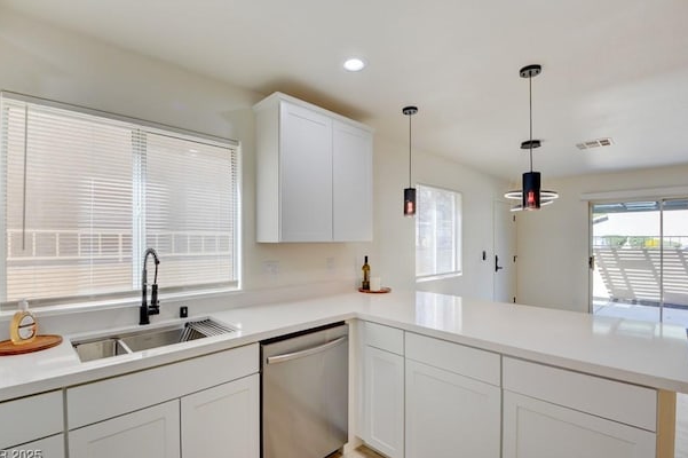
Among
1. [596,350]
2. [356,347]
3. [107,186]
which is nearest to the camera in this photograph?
[596,350]

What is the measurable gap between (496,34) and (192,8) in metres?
1.51

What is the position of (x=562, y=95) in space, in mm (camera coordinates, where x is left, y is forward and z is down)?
(-1608, 2411, -982)

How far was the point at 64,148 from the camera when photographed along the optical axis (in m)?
1.69

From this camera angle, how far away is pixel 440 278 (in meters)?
4.15

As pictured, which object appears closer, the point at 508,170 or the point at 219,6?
the point at 219,6

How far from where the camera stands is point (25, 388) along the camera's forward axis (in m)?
1.09

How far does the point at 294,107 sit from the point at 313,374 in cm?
170

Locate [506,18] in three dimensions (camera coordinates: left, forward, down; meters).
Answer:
(-0.78, 1.57, -1.01)

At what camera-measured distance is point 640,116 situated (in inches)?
110

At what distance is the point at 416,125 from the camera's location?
3.06 m

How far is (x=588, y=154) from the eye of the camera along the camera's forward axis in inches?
158

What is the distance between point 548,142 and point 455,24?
8.41 feet

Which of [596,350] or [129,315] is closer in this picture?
[596,350]

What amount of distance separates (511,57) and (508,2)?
0.51 m

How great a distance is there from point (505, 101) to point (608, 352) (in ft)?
6.23

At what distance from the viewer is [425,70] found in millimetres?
2071

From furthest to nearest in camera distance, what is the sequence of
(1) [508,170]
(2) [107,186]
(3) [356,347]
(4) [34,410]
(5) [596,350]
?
1. (1) [508,170]
2. (3) [356,347]
3. (2) [107,186]
4. (5) [596,350]
5. (4) [34,410]

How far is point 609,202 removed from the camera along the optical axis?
529 centimetres

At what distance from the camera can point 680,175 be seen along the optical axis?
15.3 ft

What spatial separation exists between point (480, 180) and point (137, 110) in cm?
452

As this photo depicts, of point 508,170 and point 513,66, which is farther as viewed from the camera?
point 508,170

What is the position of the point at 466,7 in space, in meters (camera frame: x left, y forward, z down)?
(-0.56, 1.50, -1.02)
